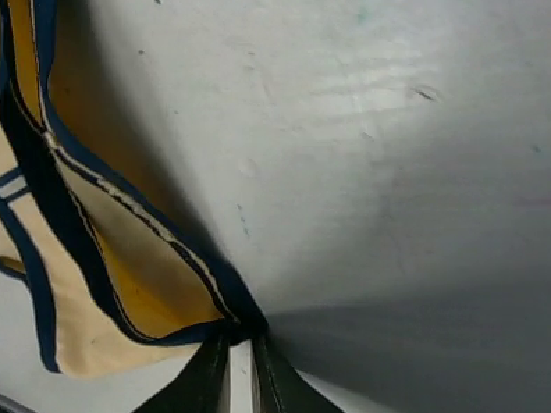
The camera sees the spot at (39, 167) at a depth of 0.137 meters.
The actual distance between the spot at (333, 24) and the spot at (102, 369) is close to 0.146 meters.
The range from the camera to the spot at (102, 369) is 0.184 meters.
